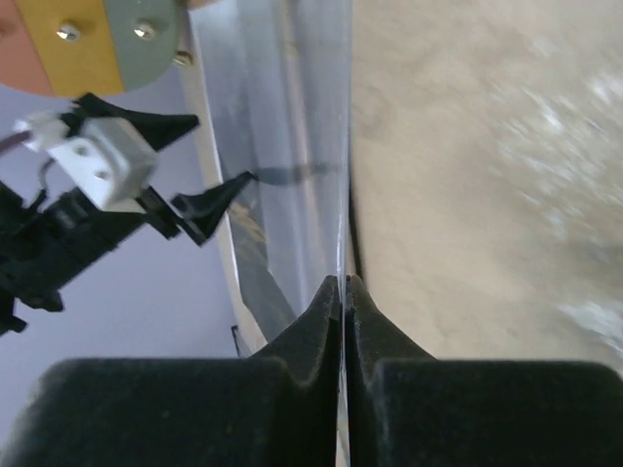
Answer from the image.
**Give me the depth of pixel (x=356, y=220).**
9.7 in

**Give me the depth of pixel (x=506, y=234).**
5.6 in

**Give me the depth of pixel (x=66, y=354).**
31.0 in

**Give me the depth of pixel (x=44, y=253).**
13.0 in

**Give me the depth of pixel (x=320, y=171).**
11.0 in

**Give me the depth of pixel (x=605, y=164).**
4.1 in

